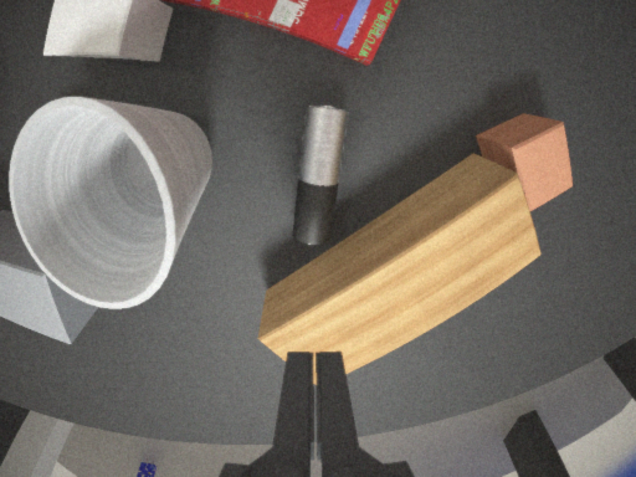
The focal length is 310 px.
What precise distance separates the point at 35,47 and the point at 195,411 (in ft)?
1.15

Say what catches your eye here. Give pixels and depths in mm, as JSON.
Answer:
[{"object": "block", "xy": [405, 268], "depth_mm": 139}, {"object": "cup", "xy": [107, 194], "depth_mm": 136}, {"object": "cube", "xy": [531, 155], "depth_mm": 123}, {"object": "battery", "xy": [319, 173], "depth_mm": 144}]

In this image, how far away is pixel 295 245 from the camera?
185 millimetres

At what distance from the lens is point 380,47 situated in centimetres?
13.6

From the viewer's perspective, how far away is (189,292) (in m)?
0.20

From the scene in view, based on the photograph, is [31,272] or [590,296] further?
[590,296]

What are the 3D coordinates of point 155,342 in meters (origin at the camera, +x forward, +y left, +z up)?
(0.220, 0.134, -0.086)

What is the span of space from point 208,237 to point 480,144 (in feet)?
0.57

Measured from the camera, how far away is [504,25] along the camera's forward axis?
12.6 centimetres

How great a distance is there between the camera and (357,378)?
0.800 feet

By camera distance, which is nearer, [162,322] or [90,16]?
[90,16]

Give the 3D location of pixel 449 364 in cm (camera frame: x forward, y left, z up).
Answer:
(24.4, -11.9, -11.4)

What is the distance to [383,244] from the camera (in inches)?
5.98

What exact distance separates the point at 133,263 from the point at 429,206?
14.5 cm

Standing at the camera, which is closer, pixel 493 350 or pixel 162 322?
pixel 162 322

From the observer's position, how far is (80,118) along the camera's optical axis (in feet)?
0.29

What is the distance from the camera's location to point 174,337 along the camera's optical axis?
217 millimetres
